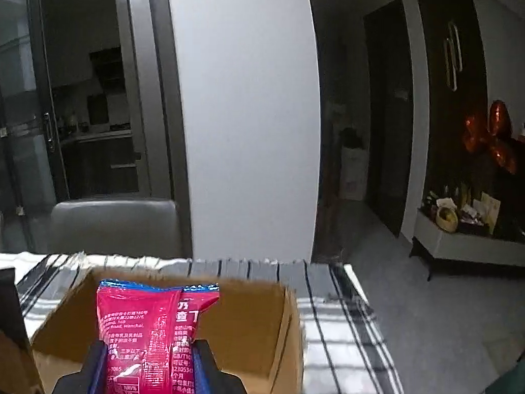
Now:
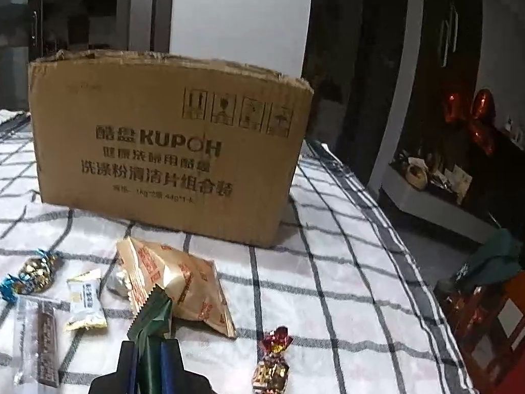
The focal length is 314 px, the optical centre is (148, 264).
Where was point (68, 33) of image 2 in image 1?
[88, 113]
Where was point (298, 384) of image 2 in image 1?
out of view
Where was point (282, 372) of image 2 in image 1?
out of view
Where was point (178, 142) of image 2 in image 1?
out of view
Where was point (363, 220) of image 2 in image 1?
out of view
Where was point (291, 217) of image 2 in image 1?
out of view
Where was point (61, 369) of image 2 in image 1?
out of view
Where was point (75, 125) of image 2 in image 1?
out of view
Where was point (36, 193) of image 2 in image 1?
out of view
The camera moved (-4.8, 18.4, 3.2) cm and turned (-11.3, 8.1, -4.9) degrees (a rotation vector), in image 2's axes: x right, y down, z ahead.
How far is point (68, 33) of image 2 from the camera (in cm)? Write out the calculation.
In image 1: (88, 113)
Lens distortion: too large to triangulate
Depth by eye ≈ 292.1 cm
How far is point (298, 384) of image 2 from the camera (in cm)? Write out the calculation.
In image 1: out of view, so can't triangulate
Depth by eye ≈ 17.2 cm
